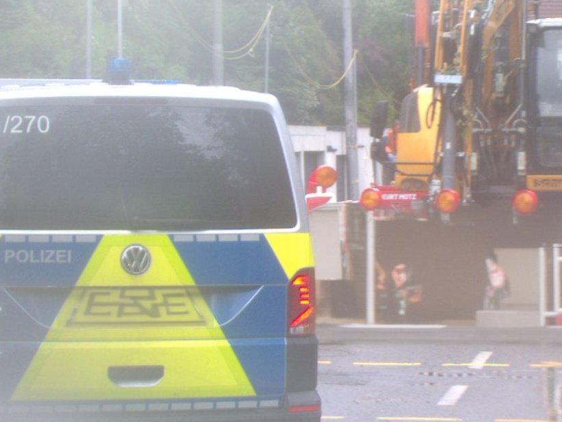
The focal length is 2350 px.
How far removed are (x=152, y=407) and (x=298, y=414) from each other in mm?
657

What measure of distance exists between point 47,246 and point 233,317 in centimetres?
86

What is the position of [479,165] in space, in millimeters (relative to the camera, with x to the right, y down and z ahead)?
(1955, -444, 23211)

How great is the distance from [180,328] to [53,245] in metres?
0.66

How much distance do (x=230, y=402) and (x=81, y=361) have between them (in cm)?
68

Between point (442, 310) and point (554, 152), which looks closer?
point (442, 310)

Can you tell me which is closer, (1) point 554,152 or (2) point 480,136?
(2) point 480,136

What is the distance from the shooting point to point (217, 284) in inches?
400

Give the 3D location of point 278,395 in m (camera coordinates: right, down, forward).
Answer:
(-0.01, 0.80, 10.28)

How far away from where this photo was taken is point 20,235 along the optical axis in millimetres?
10013

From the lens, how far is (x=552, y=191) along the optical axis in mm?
25772

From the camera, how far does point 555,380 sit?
56.5 ft

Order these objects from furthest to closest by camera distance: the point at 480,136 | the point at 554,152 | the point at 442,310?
the point at 554,152 → the point at 480,136 → the point at 442,310

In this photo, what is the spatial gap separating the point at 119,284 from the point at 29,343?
0.46 metres

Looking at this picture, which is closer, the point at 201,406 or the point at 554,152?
the point at 201,406

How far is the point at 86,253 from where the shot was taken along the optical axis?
33.0 ft

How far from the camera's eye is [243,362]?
33.0 feet

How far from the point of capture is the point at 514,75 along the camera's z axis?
1028 inches

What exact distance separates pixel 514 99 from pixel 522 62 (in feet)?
1.40

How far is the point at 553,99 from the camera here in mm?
25250

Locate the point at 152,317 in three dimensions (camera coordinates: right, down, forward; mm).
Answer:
(-552, 454, 10105)

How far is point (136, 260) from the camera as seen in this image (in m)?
10.1

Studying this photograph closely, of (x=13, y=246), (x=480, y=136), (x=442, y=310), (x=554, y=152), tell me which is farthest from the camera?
(x=554, y=152)
